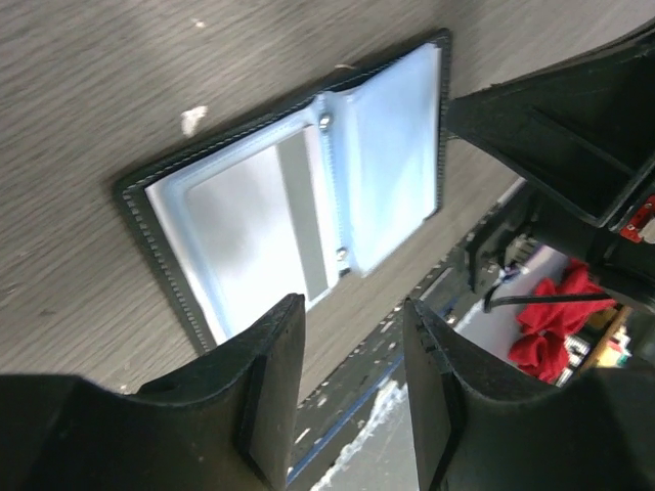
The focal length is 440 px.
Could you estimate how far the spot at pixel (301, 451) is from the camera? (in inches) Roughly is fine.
12 inches

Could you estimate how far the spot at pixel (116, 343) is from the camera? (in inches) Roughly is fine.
6 inches

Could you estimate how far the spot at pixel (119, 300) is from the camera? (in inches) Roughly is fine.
6 inches

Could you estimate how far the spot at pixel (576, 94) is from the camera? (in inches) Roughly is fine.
6 inches

